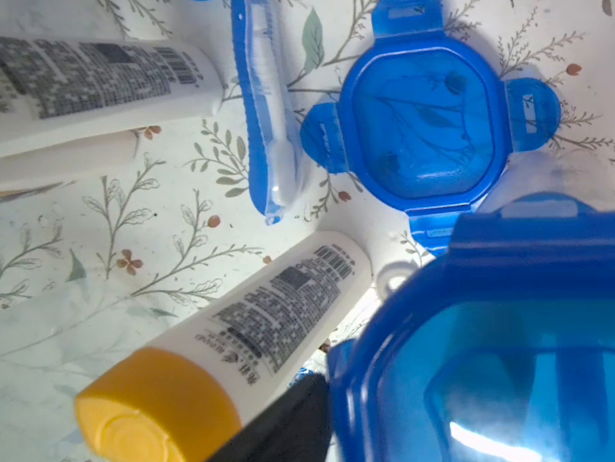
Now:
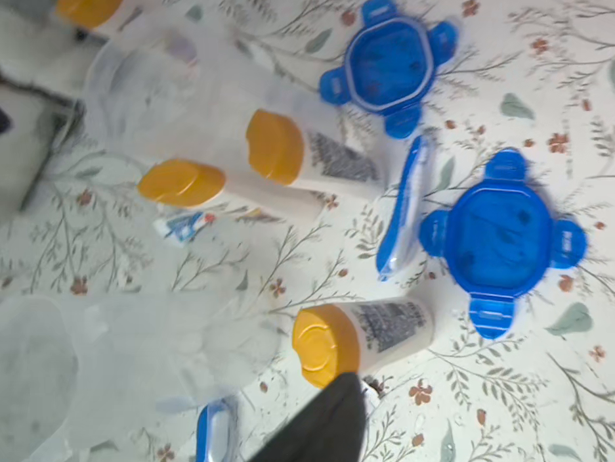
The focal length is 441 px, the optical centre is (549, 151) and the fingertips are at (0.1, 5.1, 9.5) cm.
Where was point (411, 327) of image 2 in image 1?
[331, 288]
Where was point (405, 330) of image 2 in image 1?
[319, 300]
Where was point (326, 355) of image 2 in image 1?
[160, 450]
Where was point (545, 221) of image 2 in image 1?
[490, 83]
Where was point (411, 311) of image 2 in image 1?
[324, 263]
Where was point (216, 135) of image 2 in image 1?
out of view
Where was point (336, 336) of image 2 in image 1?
[164, 419]
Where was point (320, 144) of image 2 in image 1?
[4, 64]
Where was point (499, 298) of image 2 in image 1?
[450, 208]
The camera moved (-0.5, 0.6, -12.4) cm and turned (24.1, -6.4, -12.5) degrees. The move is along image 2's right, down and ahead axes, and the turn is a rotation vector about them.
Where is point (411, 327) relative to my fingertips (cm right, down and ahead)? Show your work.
Same point in image 1: (331, 288)
Lens distortion: small
With the camera's turn undone = (331, 288) rotated by (-24.1, 6.4, 12.5) degrees = (298, 459)
Parallax in y = 459 - 327 = 132 px
Pixels from centre = 459 - 151 = 308 px
Depth = (focal length * move down - pixels from centre * move ahead) / parallax = (441 * 0.6 - 308 * (-12.4)) / 132 = (264.6 - (-3819.2)) / 132 = 4083.8 / 132 = 30.9 cm
Right of the camera ≈ -9.7 cm
Down from the camera ≈ 11.6 cm
Offset = (right, down, depth) - fingertips = (-9.7, 11.6, 30.9) - (0.1, 5.1, 9.5) = (-9.8, 6.5, 21.4) cm
Would the fingertips close on that exact spot? no
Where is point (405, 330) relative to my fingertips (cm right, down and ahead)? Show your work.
Same point in image 1: (319, 300)
Lens distortion: small
With the camera's turn undone = (319, 300) rotated by (-24.1, 6.4, 12.5) degrees = (279, 471)
Parallax in y = 471 - 330 = 141 px
Pixels from centre = 471 - 151 = 320 px
Depth = (focal length * move down - pixels from centre * move ahead) / parallax = (441 * 0.6 - 320 * (-12.4)) / 141 = (264.6 - (-3968)) / 141 = 4232.6 / 141 = 30.0 cm
Right of the camera ≈ -9.9 cm
Down from the camera ≈ 11.4 cm
Offset = (right, down, depth) - fingertips = (-9.9, 11.4, 30.0) - (0.1, 5.1, 9.5) = (-10.0, 6.3, 20.5) cm
Would the fingertips close on that exact spot? no
